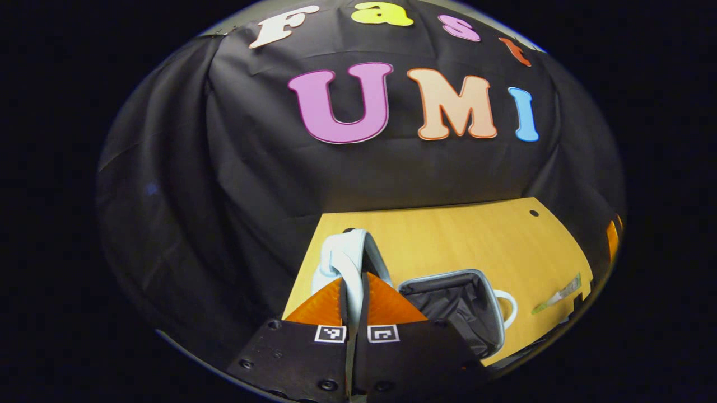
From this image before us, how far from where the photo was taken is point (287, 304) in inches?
15.45

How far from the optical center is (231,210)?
1.988 ft

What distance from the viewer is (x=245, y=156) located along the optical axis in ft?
1.88

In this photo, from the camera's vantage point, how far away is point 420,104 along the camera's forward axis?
1.467 feet

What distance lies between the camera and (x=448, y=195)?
0.64 m

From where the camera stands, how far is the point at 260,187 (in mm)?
653

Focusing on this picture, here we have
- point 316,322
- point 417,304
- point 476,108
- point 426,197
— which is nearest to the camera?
point 316,322

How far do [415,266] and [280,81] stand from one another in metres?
0.77

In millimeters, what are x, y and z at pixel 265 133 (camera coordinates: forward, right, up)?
(519, -322, 282)

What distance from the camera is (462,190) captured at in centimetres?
62.4

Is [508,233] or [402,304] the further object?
[508,233]

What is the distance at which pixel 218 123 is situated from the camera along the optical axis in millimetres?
463

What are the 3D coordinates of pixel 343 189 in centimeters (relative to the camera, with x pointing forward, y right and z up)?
(65.8, -5.6, 6.4)

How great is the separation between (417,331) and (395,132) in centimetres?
56.2

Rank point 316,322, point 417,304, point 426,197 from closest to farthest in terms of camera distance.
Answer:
1. point 316,322
2. point 417,304
3. point 426,197

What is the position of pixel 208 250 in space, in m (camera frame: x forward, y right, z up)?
(0.441, -0.524, -0.181)

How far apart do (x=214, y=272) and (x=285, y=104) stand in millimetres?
700

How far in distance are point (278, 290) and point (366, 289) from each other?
90.1 centimetres

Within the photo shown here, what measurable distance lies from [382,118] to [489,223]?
1.876ft

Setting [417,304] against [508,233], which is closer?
[417,304]

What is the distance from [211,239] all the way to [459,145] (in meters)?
0.95

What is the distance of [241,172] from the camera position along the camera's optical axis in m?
0.60
